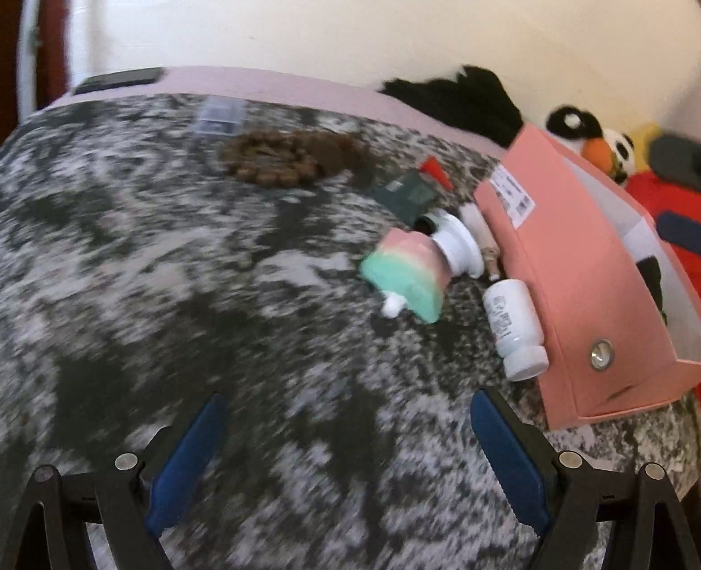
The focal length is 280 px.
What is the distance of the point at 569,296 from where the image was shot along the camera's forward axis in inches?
8.63

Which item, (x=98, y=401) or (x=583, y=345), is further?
(x=583, y=345)

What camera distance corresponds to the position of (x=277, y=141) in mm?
285

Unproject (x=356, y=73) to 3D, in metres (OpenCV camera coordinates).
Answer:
(0.016, -0.466, 0.554)

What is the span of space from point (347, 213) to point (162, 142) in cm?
22.0

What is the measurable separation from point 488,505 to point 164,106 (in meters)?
0.537

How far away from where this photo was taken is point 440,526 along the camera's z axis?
0.146m

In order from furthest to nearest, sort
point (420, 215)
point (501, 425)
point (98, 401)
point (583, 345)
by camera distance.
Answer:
point (420, 215), point (583, 345), point (98, 401), point (501, 425)

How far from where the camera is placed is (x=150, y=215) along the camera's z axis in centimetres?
20.7

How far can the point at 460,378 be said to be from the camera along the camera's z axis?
21.5 cm

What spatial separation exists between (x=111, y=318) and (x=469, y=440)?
0.264m

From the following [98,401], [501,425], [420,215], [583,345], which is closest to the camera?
[501,425]

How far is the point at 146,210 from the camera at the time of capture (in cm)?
20.8

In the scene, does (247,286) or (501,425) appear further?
(247,286)

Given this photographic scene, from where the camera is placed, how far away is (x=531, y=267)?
0.895ft

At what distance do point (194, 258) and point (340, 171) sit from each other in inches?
6.85

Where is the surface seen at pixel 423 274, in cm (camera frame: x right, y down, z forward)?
(5.5, -0.8, 22.4)

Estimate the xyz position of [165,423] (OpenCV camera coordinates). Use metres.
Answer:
(-0.105, 0.078, 0.137)

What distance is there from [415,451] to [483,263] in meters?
0.191

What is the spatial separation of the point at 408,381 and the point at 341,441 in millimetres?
65

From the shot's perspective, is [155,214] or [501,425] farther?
[155,214]

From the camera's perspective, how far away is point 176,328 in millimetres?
169

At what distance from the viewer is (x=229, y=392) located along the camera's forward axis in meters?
0.160
